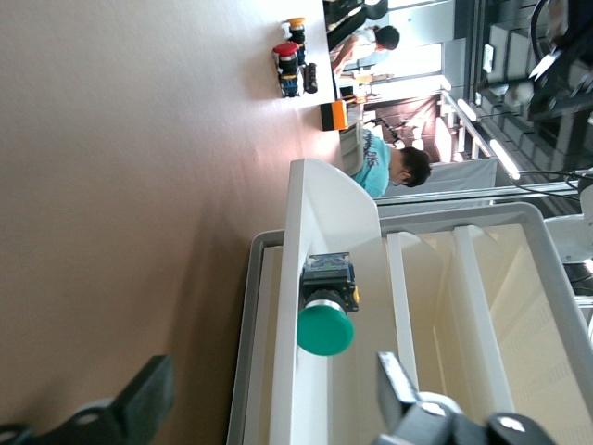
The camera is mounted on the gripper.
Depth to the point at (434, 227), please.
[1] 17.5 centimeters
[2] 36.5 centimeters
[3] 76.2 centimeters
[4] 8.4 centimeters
[2] 36.5 centimeters
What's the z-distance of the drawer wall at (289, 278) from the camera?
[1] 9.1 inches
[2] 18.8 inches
[1] 9.1 inches
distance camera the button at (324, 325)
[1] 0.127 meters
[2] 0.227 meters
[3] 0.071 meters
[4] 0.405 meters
[2] 0.227 meters
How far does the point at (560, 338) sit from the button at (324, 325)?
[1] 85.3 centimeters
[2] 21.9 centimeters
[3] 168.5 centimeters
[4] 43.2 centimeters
[2] 21.9 centimeters
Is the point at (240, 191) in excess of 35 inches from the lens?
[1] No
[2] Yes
[1] No
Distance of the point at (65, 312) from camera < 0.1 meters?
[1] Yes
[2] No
[2] No
